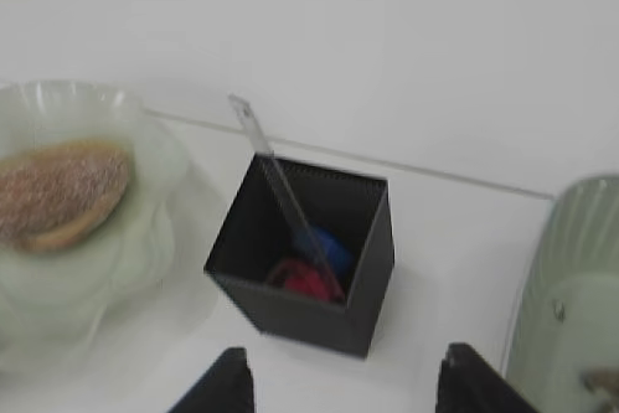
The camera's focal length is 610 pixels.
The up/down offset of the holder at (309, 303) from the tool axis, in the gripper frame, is 3 inches down.
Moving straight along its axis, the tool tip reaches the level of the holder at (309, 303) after 6 inches.
